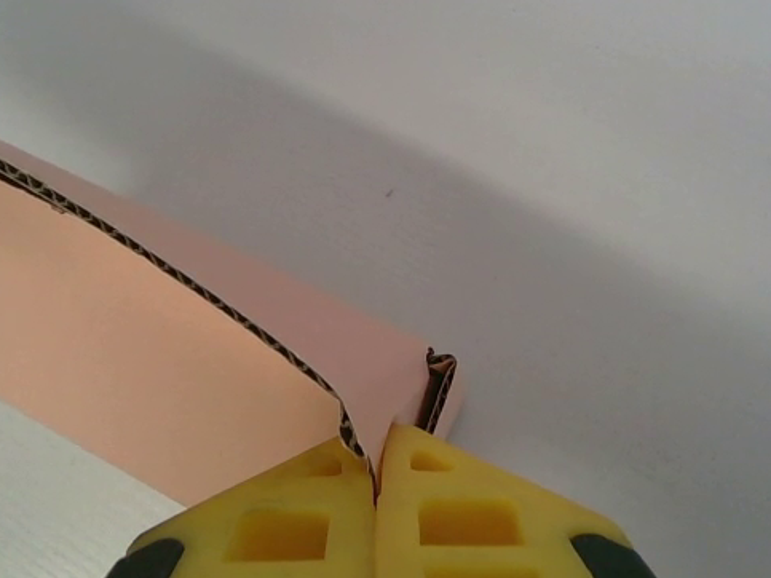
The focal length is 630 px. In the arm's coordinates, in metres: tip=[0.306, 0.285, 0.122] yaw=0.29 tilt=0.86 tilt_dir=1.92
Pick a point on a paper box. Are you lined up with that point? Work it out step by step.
Paper box: pixel (93, 313)
Spot straight below the gripper: (395, 482)
Error right in the image ≈ -0.103 m
Error up in the image ≈ 0.054 m
Image right, in the arm's axes = (cos(yaw), sin(yaw)) = (cos(0.29), sin(0.29)) = (0.958, 0.286)
Image up, in the arm's axes = (-sin(yaw), cos(yaw)) = (-0.286, 0.958)
Move = error right * image right + error up * image up = -0.103 * (0.958, 0.286) + 0.054 * (-0.286, 0.958) = (-0.114, 0.022) m
New position = tip + move = (0.306, 0.285) + (-0.114, 0.022) = (0.192, 0.307) m
Length of the move = sqrt((-0.114)^2 + 0.022^2) = 0.116 m
Lined up (within 0.02 m)? 0.116 >= 0.02, so no
